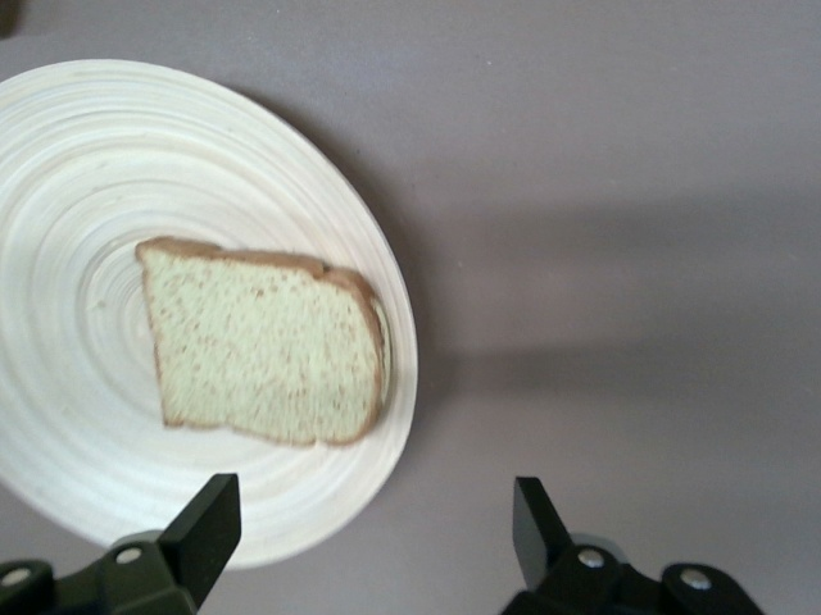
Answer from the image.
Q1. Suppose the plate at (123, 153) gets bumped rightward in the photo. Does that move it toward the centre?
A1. Yes.

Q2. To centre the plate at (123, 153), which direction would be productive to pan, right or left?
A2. Left.

